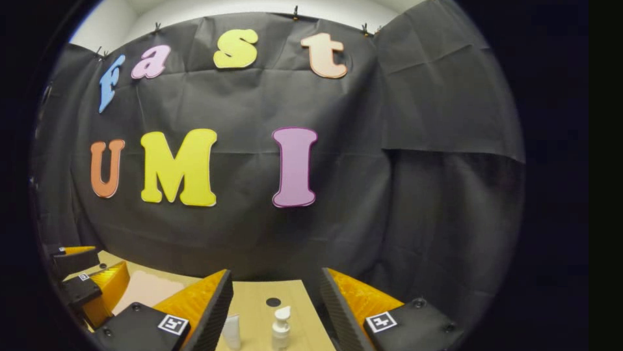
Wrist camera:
The distance between the lens and the surface at x=278, y=119 is 30.4 in.
The distance between the camera and the pink case at x=145, y=288 comes out to 21.4 in.
The Euclidean distance from the surface at x=135, y=183 to the pink case at x=145, y=288 measures 20.1 in.
A straight line from the surface at x=253, y=130 to the surface at x=270, y=200 would be 11.7 in long.
From the lens, the surface at x=253, y=130 is about 29.5 in away.
